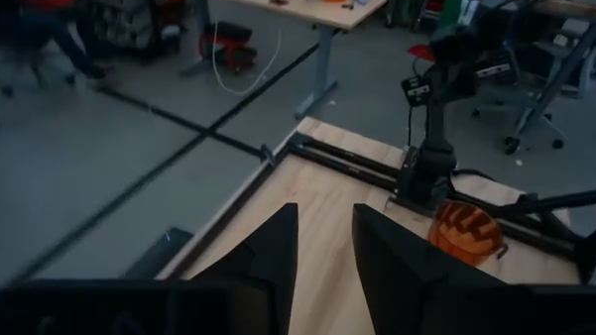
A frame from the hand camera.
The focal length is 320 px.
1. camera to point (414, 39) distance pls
about 14.1 feet
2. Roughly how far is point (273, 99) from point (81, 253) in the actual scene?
about 6.2 feet
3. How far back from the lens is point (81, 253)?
about 5.3 feet
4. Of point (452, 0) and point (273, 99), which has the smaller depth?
point (273, 99)
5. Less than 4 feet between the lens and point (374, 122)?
no
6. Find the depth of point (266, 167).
about 2.8 feet
